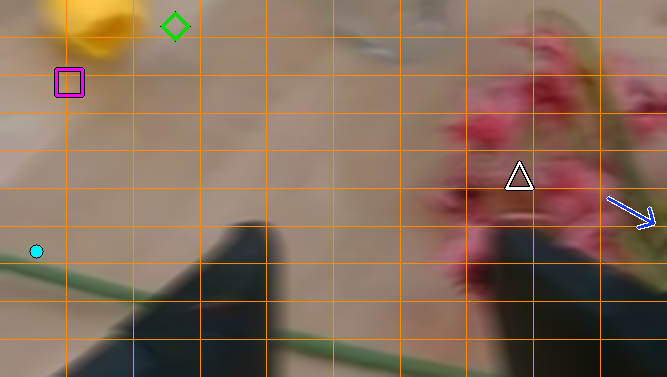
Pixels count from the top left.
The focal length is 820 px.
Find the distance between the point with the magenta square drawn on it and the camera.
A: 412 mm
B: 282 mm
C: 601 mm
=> B: 282 mm
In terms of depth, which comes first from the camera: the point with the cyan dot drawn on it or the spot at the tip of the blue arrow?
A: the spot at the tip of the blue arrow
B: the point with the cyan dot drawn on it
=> B: the point with the cyan dot drawn on it
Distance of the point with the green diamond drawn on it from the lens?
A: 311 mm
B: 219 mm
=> A: 311 mm
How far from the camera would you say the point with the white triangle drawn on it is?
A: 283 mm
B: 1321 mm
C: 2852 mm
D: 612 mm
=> A: 283 mm
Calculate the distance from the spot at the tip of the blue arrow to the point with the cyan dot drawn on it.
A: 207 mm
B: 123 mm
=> A: 207 mm
